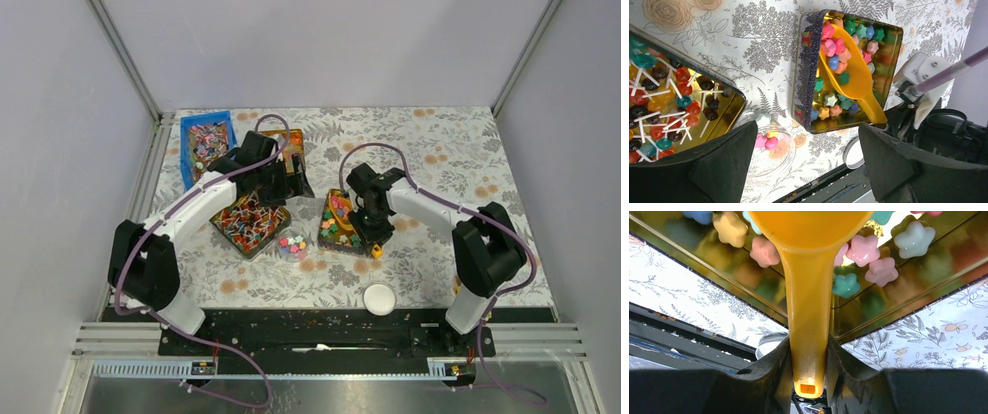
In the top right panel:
Which of these is nearer to the robot's fingertips: the scoop seen at [853, 76] or the candies seen at [831, 45]? -> candies
Is the jar seen at [770, 147] beyond where the jaws end up after a 88 millimeters advance along their pointing direction? -> no
